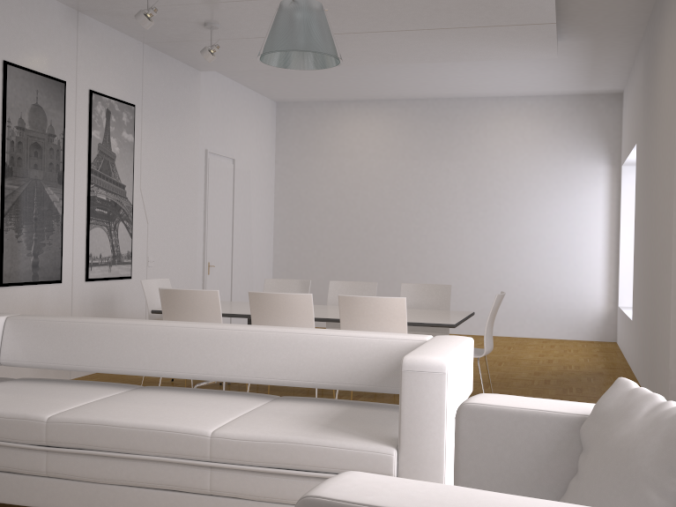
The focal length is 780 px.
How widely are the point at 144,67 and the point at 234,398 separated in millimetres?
5441

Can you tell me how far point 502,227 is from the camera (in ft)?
37.2

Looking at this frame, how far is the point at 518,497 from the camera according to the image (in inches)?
51.7

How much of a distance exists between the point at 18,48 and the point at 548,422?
18.9ft

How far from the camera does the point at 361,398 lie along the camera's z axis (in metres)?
6.46

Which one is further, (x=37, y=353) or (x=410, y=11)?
(x=410, y=11)

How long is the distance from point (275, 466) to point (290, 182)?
945 centimetres

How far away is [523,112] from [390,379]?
8508 millimetres

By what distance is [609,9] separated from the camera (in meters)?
7.12

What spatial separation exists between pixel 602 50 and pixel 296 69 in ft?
17.6

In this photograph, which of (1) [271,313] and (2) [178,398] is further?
(1) [271,313]

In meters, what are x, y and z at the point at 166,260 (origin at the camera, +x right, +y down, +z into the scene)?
(-1.91, 0.08, 8.76)

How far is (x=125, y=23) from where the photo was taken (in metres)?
7.46

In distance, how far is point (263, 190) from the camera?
11.9 meters

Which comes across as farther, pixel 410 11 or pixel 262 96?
pixel 262 96

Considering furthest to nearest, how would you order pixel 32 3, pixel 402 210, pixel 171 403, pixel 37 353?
pixel 402 210
pixel 32 3
pixel 37 353
pixel 171 403

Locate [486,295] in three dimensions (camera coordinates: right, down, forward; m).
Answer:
(2.19, 0.62, 11.40)

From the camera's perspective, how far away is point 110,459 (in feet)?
10.6

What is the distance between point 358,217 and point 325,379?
8.42 meters

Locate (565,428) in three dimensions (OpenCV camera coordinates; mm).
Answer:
(592, 454, 2016)

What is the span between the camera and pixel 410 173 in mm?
11724

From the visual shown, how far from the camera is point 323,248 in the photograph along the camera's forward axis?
1211 centimetres

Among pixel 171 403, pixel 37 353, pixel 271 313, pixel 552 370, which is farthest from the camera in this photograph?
pixel 552 370
